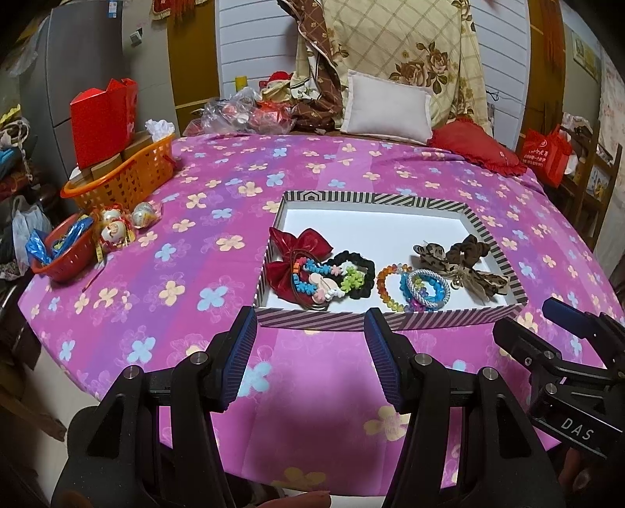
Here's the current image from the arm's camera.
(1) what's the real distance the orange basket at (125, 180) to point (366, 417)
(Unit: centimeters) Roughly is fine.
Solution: 57
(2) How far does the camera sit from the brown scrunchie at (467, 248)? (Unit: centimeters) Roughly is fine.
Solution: 28
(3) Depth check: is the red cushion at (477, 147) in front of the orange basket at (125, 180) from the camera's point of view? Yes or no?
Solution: no
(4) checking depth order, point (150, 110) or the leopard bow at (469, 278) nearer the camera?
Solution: leopard bow at (469, 278)
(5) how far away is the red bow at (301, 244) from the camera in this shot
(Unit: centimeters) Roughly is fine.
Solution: 31
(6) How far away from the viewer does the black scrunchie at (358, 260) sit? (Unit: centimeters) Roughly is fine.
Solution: 29
